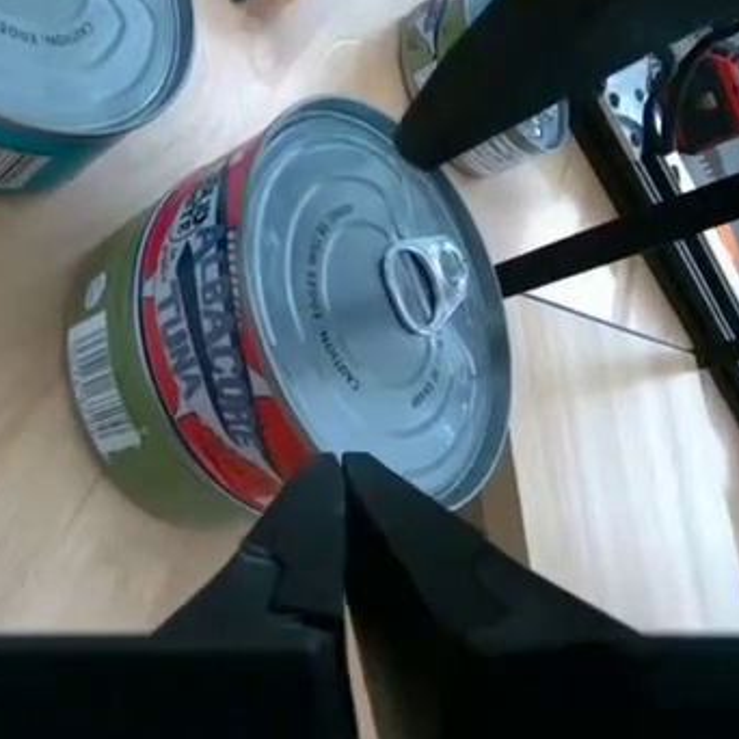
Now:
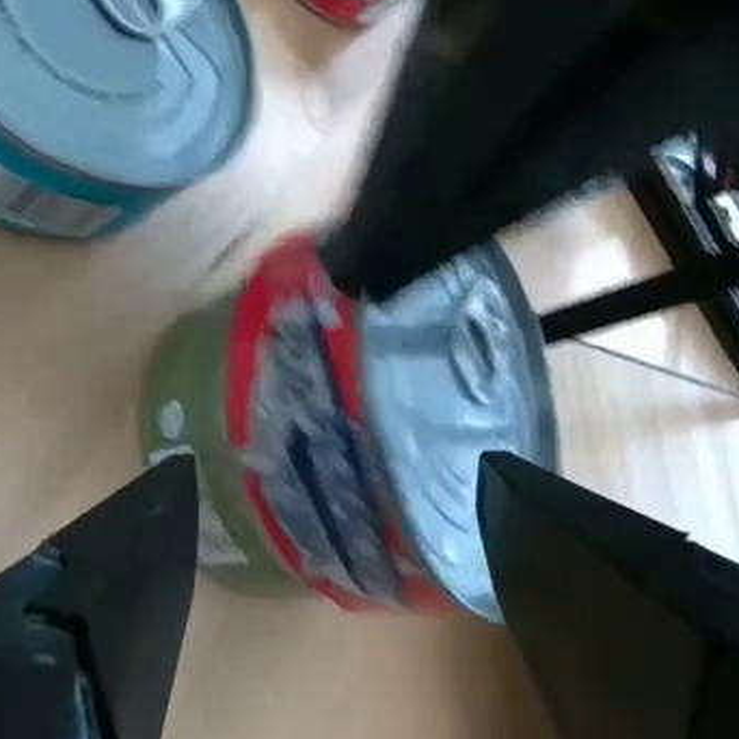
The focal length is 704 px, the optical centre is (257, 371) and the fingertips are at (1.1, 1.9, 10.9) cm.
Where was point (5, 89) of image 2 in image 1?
out of view
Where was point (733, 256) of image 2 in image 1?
[677, 202]
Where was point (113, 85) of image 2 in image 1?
[39, 26]
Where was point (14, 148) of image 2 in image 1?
out of view
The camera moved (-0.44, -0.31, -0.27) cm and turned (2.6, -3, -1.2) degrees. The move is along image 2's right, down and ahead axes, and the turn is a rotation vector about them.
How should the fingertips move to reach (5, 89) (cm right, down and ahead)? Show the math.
Match in image 1: out of view, so can't triangulate
Depth by eye ~ 12.9 cm
Right of the camera = (x - centre x) * depth / focal length = (5 - 257) * 12.9 / 704 = -4.6 cm
Down from the camera = (y - centre y) * depth / focal length = (89 - 371) * 12.9 / 704 = -5.2 cm
Offset = (right, down, depth) - fingertips = (-4.6, -5.2, 12.9) - (1.1, 1.9, 10.9) = (-5.7, -7.1, 2.0) cm
Is that point where the fingertips would close? no
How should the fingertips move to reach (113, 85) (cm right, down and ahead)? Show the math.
Match in image 1: (39, 26)
Lens distortion: small
Without the rotation = (39, 26) rotated by (-2.6, 3, 1.2) degrees = (89, 65)
Disparity in x = 89 - 113 = -24 px
Pixels from centre = 89 - 257 = -168 px
Depth = (focal length * move right - pixels from centre * move ahead) / disparity = (704 * (-0.44) - (-168) * (-0.27)) / (-24) = (-309.76 - 45.36) / (-24) = -355.12 / (-24) = 14.8 cm
Right of the camera = (x - centre x) * depth / focal length = (113 - 257) * 14.8 / 704 = -3.0 cm
Down from the camera = (y - centre y) * depth / focal length = (85 - 371) * 14.8 / 704 = -6.0 cm
Offset = (right, down, depth) - fingertips = (-3.0, -6.0, 14.8) - (1.1, 1.9, 10.9) = (-4.1, -7.9, 3.9) cm
Is that point where the fingertips would close? no
